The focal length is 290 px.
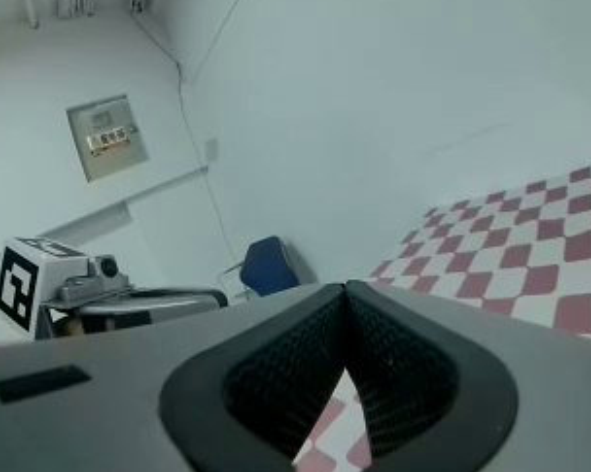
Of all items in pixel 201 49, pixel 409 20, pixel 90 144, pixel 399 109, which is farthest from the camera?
pixel 90 144

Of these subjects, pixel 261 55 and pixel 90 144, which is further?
pixel 90 144

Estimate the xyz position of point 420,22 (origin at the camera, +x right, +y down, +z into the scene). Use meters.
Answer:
(0.385, -0.655, 0.693)

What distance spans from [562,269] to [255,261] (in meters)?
1.78

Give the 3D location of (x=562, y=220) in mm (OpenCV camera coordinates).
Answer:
(590, 8, 509)

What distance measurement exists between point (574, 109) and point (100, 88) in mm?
2720

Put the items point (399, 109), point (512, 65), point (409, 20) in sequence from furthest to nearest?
point (399, 109) → point (409, 20) → point (512, 65)

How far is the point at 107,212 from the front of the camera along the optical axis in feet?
6.49

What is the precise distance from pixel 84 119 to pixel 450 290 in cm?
239.4

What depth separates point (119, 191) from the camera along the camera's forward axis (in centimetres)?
197.0

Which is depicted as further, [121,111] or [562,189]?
[121,111]

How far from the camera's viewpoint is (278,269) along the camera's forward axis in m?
1.89

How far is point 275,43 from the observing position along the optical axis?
1.21 metres

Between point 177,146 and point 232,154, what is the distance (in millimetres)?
494

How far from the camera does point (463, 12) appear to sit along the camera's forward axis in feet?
1.92

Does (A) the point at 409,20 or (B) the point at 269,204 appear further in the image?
(B) the point at 269,204

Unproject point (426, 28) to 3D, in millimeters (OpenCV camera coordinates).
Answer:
(402, -632, 691)

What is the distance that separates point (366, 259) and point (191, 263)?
52.76 inches

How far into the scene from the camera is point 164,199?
84.80 inches

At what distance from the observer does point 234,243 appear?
238.1cm

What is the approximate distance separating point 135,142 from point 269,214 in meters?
1.13

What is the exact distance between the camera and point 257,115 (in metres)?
1.59

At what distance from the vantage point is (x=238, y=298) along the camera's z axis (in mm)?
2332
